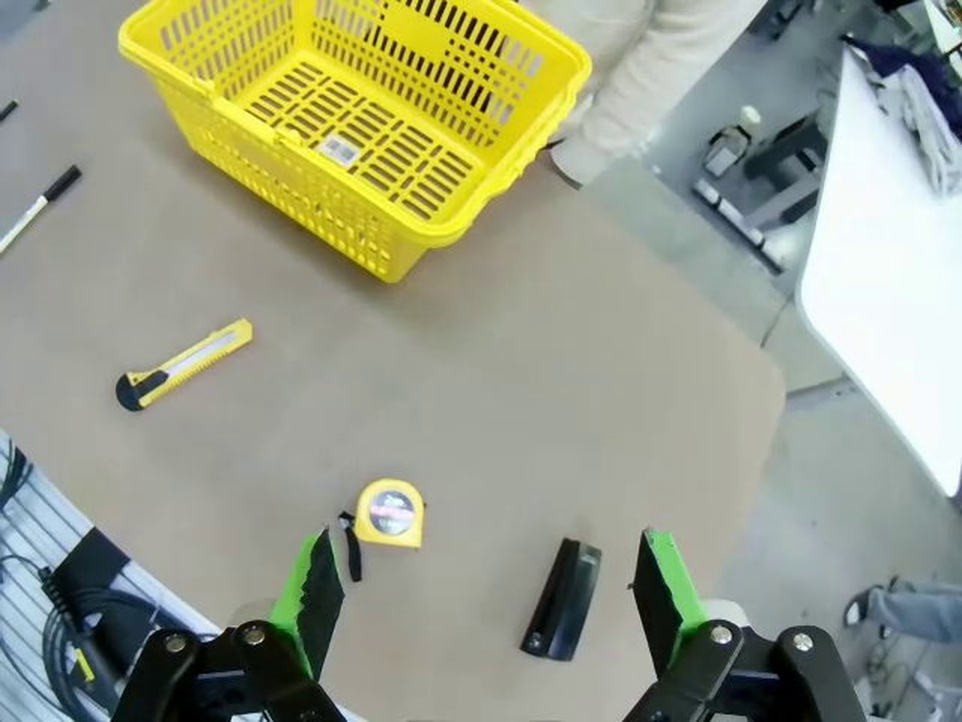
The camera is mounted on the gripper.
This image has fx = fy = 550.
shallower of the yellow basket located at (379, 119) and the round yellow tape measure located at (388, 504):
the round yellow tape measure
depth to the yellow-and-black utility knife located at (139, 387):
42.5 centimeters
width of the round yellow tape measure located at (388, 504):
5.6 centimeters
